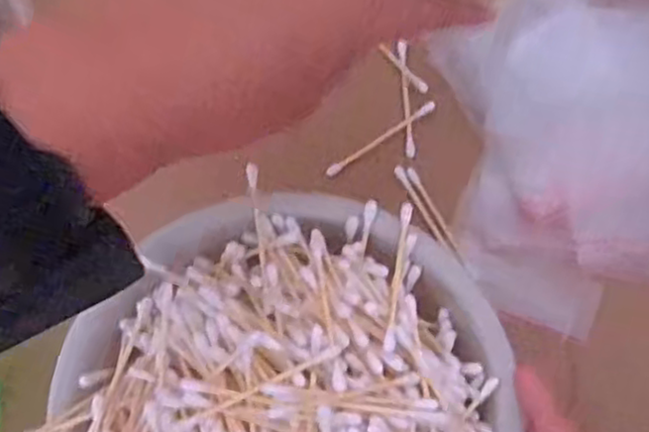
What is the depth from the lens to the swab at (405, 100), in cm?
39.0
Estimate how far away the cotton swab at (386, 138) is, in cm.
38.4
